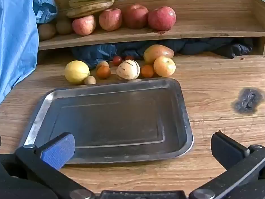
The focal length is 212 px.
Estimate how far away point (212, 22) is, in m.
0.522
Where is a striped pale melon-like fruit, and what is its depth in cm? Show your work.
Location: (128, 69)
Edge pixels: (116, 69), (140, 69)
Apparent size = 140 - 116 = 24 px
Real size: about 5.1 cm
Distance from the camera = focal length * real size / apparent size = 212 * 5.1 / 24 = 45.0 cm
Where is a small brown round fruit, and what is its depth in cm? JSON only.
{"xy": [90, 80], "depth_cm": 46.6}
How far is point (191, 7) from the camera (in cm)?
54.6
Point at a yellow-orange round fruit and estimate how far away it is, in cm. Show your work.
Location: (164, 66)
Edge pixels: (153, 63), (175, 70)
Apparent size = sqrt((175 - 153)^2 + (70 - 63)^2) = 23 px
Real size: about 5.0 cm
Distance from the camera = focal length * real size / apparent size = 212 * 5.0 / 23 = 46.1 cm
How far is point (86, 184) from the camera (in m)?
0.277
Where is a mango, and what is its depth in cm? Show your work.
Location: (157, 52)
Edge pixels: (143, 57), (171, 48)
Apparent size = sqrt((171 - 143)^2 + (57 - 48)^2) = 29 px
Real size: about 6.8 cm
Distance from the camera = focal length * real size / apparent size = 212 * 6.8 / 29 = 49.7 cm
